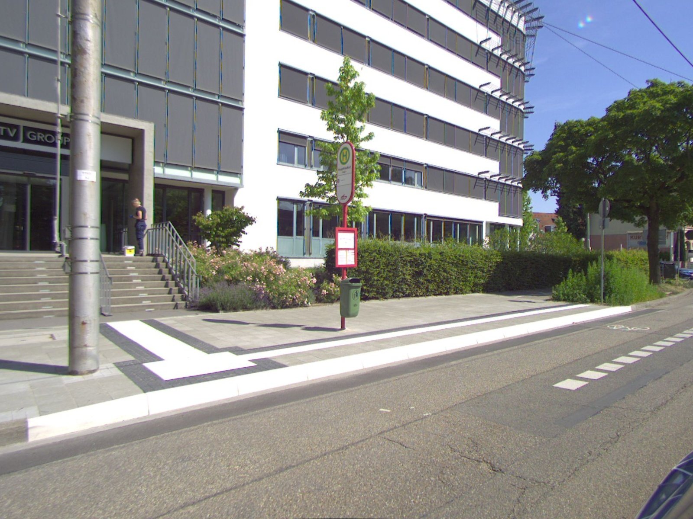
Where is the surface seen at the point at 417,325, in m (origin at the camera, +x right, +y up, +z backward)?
(1.47, -1.30, -8.89)

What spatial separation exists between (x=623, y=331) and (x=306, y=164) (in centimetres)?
1576

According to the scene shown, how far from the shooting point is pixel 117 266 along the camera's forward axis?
454 inches

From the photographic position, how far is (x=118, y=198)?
14.2 meters

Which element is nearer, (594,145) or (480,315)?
(480,315)

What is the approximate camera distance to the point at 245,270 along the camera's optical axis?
11377 millimetres

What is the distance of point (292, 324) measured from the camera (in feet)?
28.5

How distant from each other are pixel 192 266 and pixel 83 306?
3036 mm

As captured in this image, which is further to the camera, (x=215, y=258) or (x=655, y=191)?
(x=655, y=191)

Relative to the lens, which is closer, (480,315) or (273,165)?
(480,315)

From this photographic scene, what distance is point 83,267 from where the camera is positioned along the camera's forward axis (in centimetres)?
1080

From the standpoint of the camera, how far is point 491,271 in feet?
58.2

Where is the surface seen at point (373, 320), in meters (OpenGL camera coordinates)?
(0.58, -1.29, -9.51)

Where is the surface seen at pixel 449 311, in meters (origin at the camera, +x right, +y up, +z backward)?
(2.70, -1.30, -11.28)

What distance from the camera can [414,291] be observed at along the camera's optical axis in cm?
1476

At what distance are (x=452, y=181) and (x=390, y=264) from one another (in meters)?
17.2

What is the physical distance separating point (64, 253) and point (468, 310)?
10.5 metres

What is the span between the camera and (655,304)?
15.3 m

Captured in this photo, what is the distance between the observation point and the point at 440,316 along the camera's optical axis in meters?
10.2

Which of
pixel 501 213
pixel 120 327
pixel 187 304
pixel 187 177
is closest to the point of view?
pixel 120 327

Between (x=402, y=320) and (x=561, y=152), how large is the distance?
15214 mm

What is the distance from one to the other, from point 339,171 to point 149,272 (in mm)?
6256

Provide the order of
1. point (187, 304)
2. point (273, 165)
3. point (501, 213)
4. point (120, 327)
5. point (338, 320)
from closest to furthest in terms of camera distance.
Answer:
1. point (120, 327)
2. point (338, 320)
3. point (187, 304)
4. point (273, 165)
5. point (501, 213)
